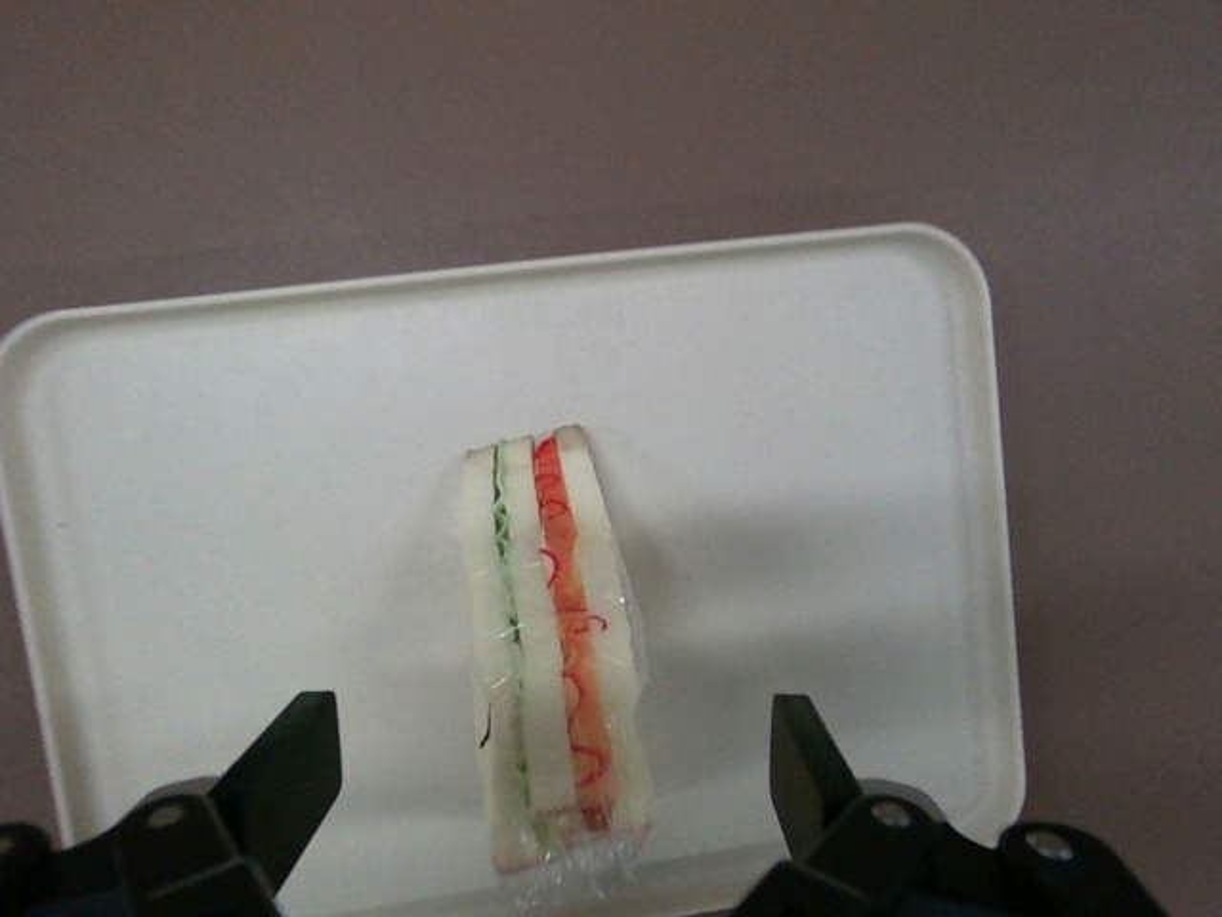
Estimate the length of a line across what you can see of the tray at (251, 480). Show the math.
True size ≈ 38.2 cm
Edges: (27, 646), (1007, 545)
Size in the image = √((1007 - 27)² + (646 - 545)²) = 985 px
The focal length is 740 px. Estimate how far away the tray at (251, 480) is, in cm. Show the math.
Depth = focal length · true size / size in the image = 740 · 38.2 / 985 = 28.7 cm
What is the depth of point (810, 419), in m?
0.297
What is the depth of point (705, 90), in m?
0.286
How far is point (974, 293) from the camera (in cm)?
29.6
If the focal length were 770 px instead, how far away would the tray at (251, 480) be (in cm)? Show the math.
Depth = focal length · true size / size in the image = 770 · 38.2 / 985 = 29.9 cm
